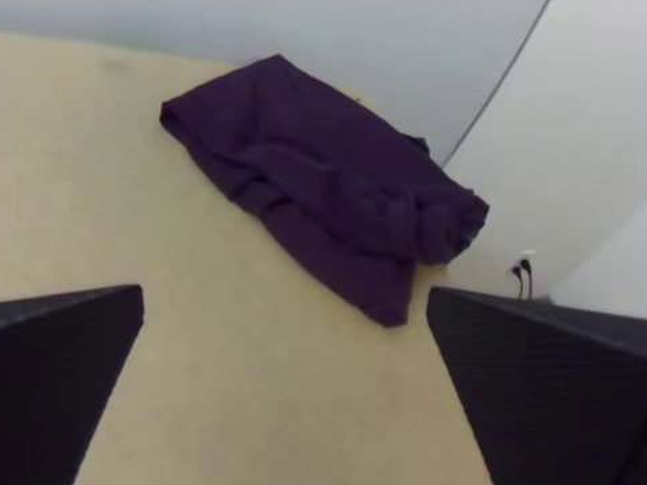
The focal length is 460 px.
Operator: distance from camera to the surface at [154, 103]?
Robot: 40.7 cm
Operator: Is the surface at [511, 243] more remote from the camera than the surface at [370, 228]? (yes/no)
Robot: Yes
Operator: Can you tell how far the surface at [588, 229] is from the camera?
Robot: 127.0 cm
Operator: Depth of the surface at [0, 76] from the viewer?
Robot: 34.5 cm
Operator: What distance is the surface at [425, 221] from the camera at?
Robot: 33.2 cm
